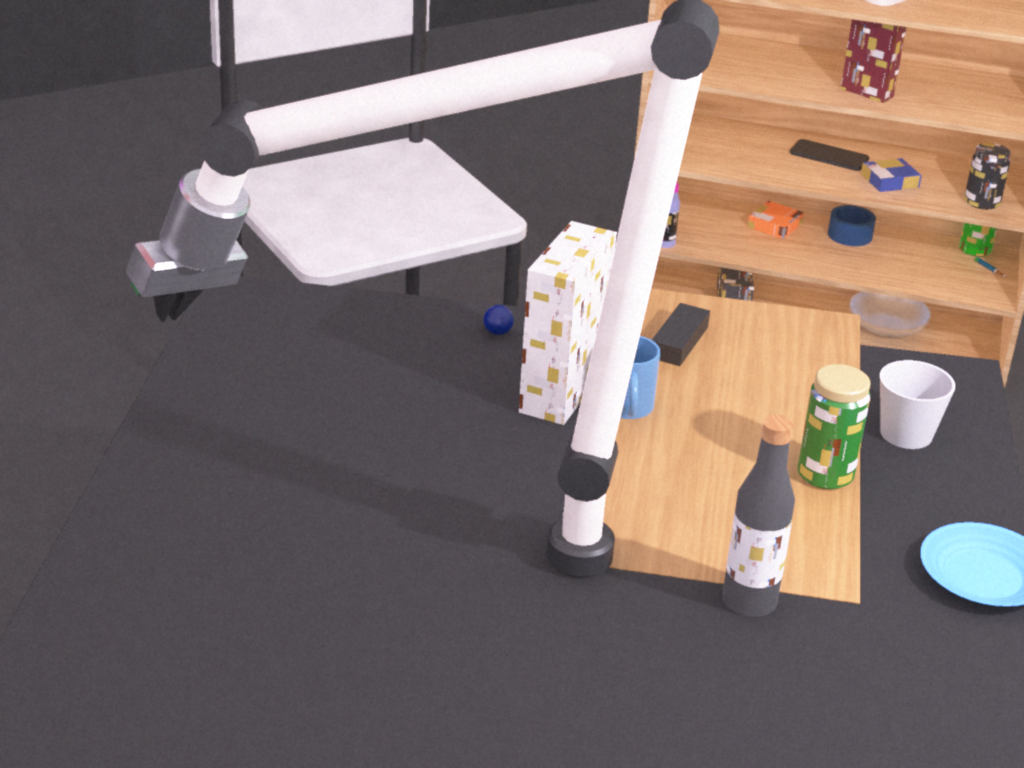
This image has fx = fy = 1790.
the ball at (498, 319) range from camera (feet): 7.7
viewer distance to the cup at (913, 402) (feet): 7.0
point (542, 405) distance from point (963, 588) (feet): 1.8
the plate at (977, 562) camera distance (feet): 6.6
Distance (the box at (563, 320), the plate at (977, 562)) (feet): 1.8
closest between point (358, 117) and the box at (563, 320): point (358, 117)
real distance the ball at (498, 319) to the cup at (913, 402) (feet): 1.8
